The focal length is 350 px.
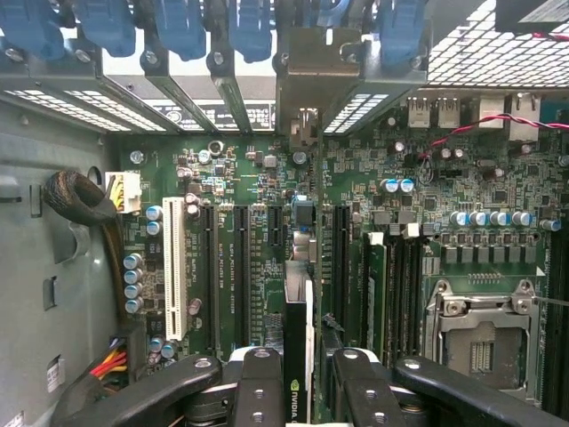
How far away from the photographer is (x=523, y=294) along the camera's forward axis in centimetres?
22.7

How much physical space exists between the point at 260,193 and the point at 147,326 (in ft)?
0.360

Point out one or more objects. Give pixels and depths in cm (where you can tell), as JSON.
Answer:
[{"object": "thin green gpu card", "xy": [300, 356]}, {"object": "green motherboard", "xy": [498, 178], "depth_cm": 21.9}]

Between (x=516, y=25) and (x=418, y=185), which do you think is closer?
(x=516, y=25)

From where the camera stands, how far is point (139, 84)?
0.120m

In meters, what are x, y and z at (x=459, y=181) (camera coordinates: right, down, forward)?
(0.112, -0.023, 0.222)

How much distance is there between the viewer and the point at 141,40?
0.335 ft

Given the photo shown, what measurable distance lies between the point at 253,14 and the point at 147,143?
5.65 inches

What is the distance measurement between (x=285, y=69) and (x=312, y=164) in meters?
0.113

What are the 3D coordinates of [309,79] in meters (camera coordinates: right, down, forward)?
(0.008, -0.044, 0.111)

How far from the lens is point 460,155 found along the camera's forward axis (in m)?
0.208

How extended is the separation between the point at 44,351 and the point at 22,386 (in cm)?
1.6

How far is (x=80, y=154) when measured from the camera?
18.3 cm

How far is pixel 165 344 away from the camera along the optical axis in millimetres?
217

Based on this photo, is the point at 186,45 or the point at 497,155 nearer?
the point at 186,45

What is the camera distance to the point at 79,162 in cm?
18.3

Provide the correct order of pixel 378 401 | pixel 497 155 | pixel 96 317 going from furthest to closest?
pixel 497 155, pixel 96 317, pixel 378 401

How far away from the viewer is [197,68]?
108 millimetres
